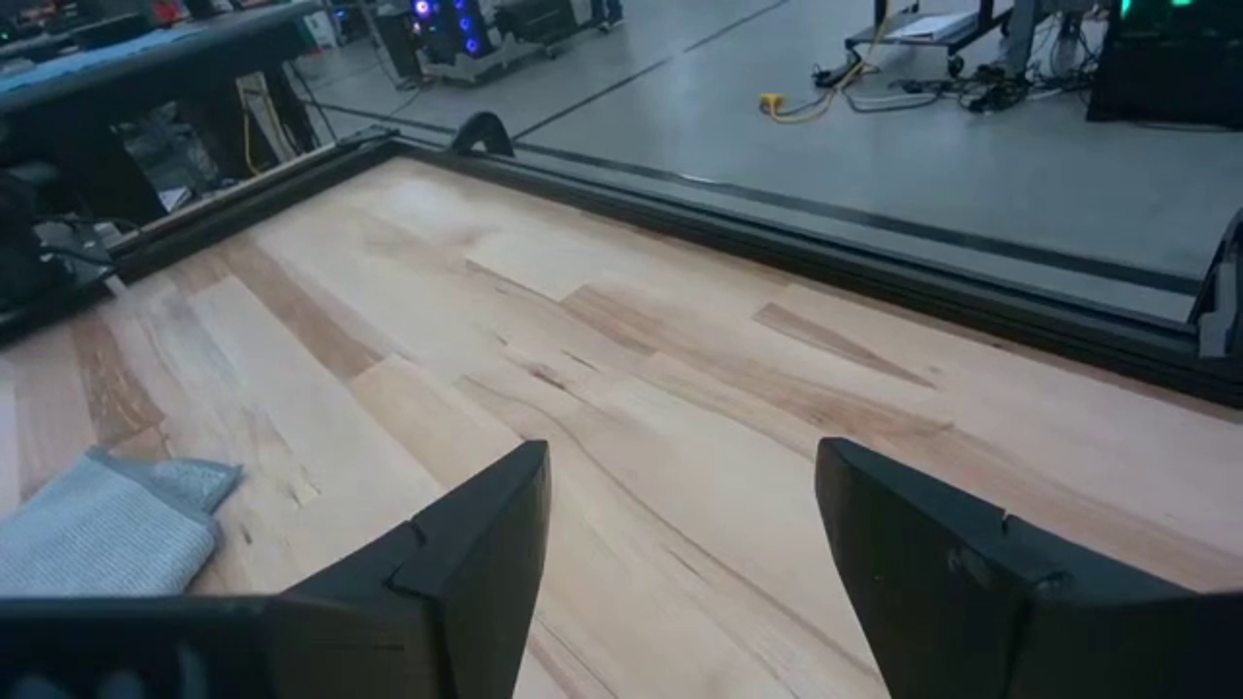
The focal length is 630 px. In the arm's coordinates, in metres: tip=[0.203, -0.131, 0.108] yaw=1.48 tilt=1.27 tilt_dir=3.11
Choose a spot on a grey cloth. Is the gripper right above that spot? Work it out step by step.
Grey cloth: at (113, 534)
Spot straight below the gripper: below the image
Error right in the image: about -0.290 m
Error up in the image: about 0.110 m
Image right, in the arm's axes = (cos(yaw), sin(yaw)) = (cos(1.48), sin(1.48)) = (0.091, 0.996)
Image up, in the arm's axes = (-sin(yaw), cos(yaw)) = (-0.996, 0.091)
Move = error right * image right + error up * image up = -0.290 * (0.091, 0.996) + 0.110 * (-0.996, 0.091) = (-0.136, -0.279) m
New position = tip + move = (0.203, -0.131) + (-0.136, -0.279) = (0.067, -0.410) m
Length of the move = sqrt((-0.136)^2 + (-0.279)^2) = 0.310 m
Lined up (within 0.02 m)? 0.310 >= 0.02, so no
